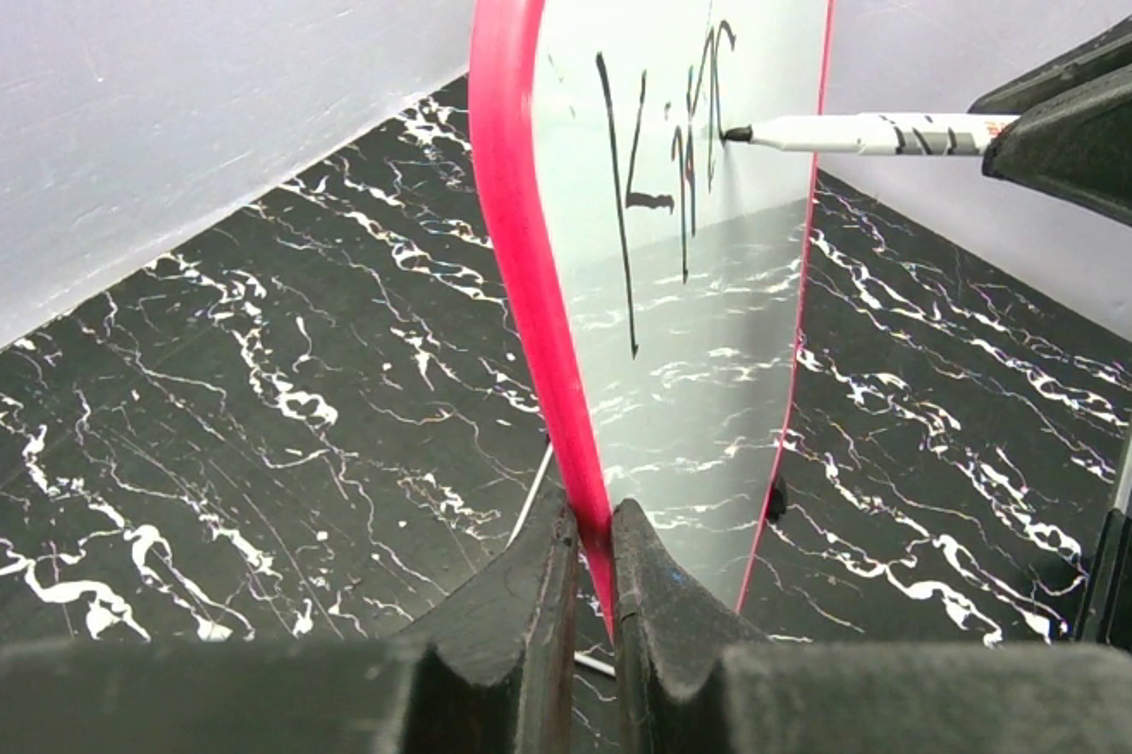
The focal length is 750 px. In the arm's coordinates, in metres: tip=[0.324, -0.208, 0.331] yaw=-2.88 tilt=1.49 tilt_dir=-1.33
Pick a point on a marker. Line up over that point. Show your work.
Marker: at (869, 133)
Spot straight below the gripper: (592, 509)
Error right in the picture ≈ 0.061 m
Error up in the picture ≈ 0.088 m
Picture right, in the arm's axes = (cos(yaw), sin(yaw)) = (cos(-2.88), sin(-2.88)) = (-0.966, -0.259)
Picture up, in the arm's axes = (-sin(yaw), cos(yaw)) = (0.259, -0.966)
Move = error right · picture right + error up · picture up = 0.061 · (-0.966, -0.259) + 0.088 · (0.259, -0.966) = (-0.036, -0.101) m
Goal = tip + move = (0.324, -0.208) + (-0.036, -0.101) = (0.288, -0.309) m
Length of the move = √((-0.036)² + (-0.101)²) = 0.107 m
Lined up before moving (within 0.02 m)? 0.107 ≥ 0.02, so no
